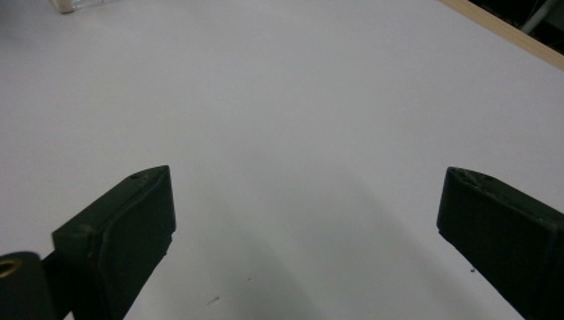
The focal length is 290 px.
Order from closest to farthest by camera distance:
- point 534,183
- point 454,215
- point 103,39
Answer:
point 454,215, point 534,183, point 103,39

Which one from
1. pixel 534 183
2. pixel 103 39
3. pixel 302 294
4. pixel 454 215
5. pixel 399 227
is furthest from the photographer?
pixel 103 39

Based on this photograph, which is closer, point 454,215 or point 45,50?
point 454,215

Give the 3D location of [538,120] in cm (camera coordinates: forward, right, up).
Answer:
(24.1, 21.6, 3.3)

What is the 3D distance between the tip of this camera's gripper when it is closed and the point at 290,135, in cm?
8.9

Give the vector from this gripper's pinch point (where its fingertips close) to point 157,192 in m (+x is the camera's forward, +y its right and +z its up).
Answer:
(-0.034, -0.042, -0.002)

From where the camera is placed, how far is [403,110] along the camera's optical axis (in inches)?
8.93

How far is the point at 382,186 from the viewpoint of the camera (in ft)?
0.607

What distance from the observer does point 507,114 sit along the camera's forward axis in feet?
0.791

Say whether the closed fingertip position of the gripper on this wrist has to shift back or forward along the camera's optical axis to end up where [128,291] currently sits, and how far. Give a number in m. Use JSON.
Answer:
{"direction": "back", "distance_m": 0.047}

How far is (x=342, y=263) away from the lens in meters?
0.155

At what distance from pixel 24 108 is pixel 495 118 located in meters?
0.344

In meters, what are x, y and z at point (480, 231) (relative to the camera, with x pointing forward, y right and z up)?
(0.075, 0.052, -0.019)

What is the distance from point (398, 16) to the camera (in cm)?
30.6

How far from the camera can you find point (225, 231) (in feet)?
0.512

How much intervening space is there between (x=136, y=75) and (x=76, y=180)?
0.089m

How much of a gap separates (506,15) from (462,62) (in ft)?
5.618

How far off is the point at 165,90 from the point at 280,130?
0.286 ft

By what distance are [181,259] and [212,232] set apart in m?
0.020

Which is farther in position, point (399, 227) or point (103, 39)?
point (103, 39)

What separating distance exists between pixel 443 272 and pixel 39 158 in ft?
0.781

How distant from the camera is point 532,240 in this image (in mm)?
62

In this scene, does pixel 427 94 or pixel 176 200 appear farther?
pixel 427 94

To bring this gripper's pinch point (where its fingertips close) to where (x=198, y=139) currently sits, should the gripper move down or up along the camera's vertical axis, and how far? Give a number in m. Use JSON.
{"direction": "up", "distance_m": 0.020}

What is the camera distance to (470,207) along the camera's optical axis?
0.078 meters

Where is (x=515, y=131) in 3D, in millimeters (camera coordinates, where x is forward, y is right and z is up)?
(231, 188, 23)

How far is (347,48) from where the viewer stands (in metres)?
0.263
